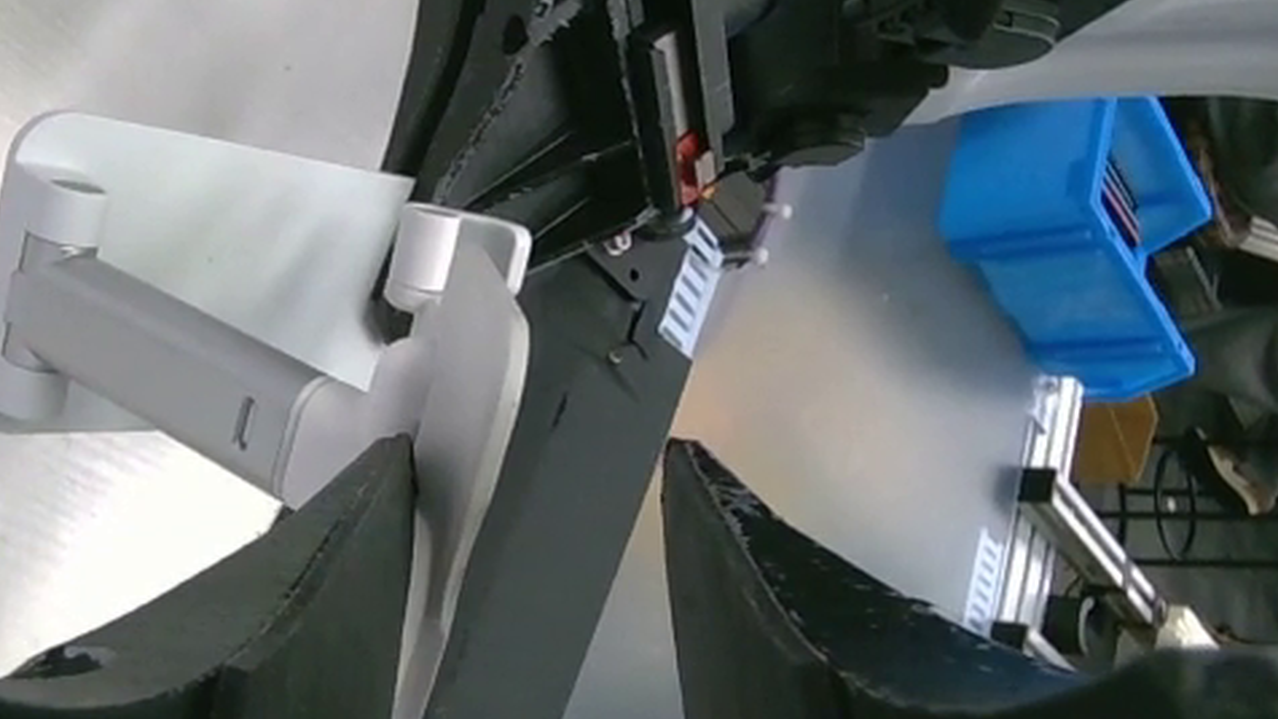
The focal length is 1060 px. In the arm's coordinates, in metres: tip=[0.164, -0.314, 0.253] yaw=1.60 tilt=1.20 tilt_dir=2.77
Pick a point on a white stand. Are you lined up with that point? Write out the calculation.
White stand: pixel (116, 342)
Going straight down, the gripper lands at: (508, 460)
Gap right in the image ≈ -0.030 m
Gap up in the image ≈ 0.021 m
Image right, in the arm's axes = (cos(yaw), sin(yaw)) = (cos(1.60), sin(1.60)) = (-0.029, 1.000)
Image up, in the arm's axes = (-sin(yaw), cos(yaw)) = (-1.000, -0.029)
Move = gap right * image right + gap up * image up = -0.030 * (-0.029, 1.000) + 0.021 * (-1.000, -0.029) = (-0.020, -0.031) m
New position = tip + move = (0.164, -0.314) + (-0.020, -0.031) = (0.144, -0.345) m
Length of the move = sqrt((-0.020)^2 + (-0.031)^2) = 0.037 m
Lined up (within 0.02 m)? 0.037 >= 0.02, so no
